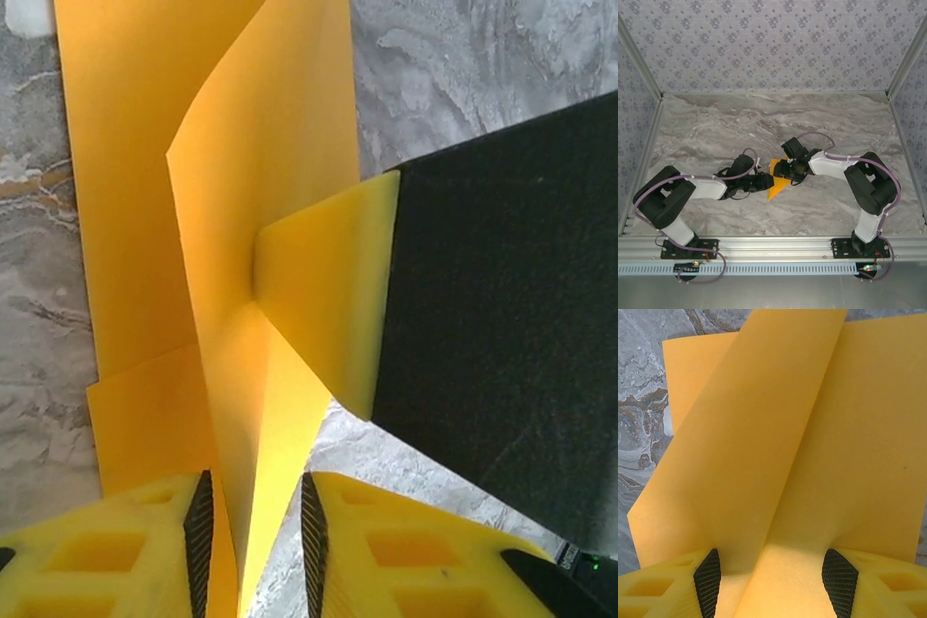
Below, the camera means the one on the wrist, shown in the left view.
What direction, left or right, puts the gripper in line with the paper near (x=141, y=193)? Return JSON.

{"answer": "left"}

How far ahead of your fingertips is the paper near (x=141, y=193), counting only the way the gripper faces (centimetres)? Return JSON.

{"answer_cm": 3.2}

